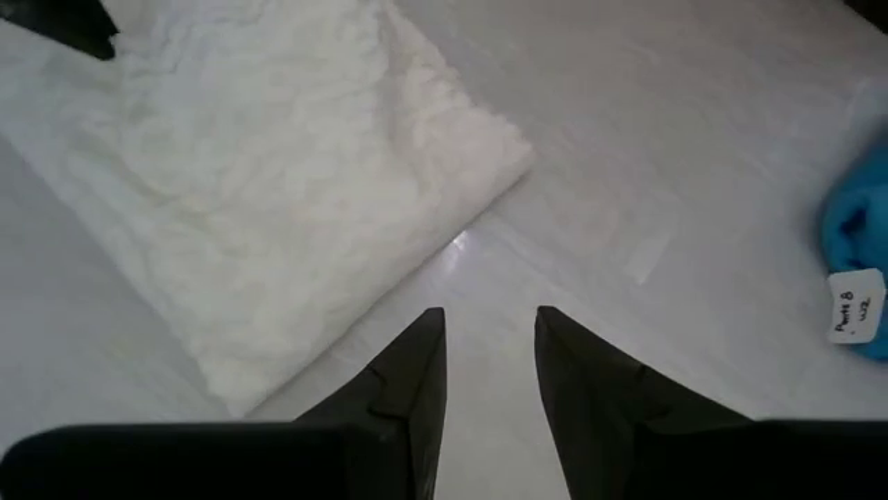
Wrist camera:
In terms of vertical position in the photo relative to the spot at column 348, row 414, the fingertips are further up.
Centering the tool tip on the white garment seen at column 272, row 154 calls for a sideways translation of 11.2 centimetres to the left.
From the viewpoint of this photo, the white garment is 26.1 centimetres away.
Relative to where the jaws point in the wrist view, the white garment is 1.7 centimetres up.
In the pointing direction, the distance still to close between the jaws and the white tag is 17.8 centimetres.
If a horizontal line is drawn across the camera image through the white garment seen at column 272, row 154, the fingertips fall below it.
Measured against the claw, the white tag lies right.
